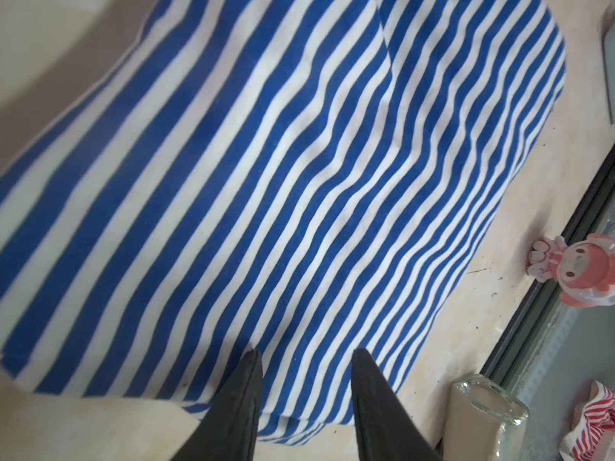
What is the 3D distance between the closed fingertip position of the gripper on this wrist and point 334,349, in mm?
50

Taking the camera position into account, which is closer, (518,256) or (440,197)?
(440,197)

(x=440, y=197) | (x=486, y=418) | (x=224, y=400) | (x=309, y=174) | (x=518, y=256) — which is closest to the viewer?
(x=224, y=400)

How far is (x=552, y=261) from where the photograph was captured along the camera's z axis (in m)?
0.230

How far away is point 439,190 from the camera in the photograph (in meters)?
0.135

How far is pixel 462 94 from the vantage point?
125 mm

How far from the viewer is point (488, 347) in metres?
0.246

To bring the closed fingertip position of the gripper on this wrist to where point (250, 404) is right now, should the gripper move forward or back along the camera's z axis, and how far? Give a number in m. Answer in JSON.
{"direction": "back", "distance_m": 0.019}

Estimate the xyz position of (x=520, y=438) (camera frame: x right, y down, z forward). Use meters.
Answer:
(0.162, 0.149, 0.204)

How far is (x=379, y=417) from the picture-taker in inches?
2.59

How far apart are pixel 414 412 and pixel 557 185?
228mm

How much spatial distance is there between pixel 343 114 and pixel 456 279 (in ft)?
0.487

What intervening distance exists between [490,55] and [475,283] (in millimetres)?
154

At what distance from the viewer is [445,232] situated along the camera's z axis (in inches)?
5.96

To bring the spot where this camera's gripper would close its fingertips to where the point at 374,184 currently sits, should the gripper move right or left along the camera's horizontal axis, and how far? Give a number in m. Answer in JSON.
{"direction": "right", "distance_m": 0.032}

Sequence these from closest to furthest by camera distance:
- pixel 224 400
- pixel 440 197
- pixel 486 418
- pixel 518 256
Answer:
pixel 224 400 < pixel 440 197 < pixel 486 418 < pixel 518 256

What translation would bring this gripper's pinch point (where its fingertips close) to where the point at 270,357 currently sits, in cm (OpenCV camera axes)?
(-1.6, 0.8, 2.7)

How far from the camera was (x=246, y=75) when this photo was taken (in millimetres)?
73

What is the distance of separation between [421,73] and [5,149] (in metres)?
0.149

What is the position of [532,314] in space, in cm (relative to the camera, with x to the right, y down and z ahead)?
(22.9, 8.0, 27.0)

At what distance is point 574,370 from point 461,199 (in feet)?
1.349

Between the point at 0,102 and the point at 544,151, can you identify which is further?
the point at 544,151

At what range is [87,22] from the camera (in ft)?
0.244

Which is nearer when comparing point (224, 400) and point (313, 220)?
point (224, 400)

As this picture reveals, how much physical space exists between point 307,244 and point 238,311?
0.129ft

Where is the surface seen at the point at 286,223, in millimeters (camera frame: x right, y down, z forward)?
(-8, -3, 101)

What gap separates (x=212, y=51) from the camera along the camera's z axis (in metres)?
0.068
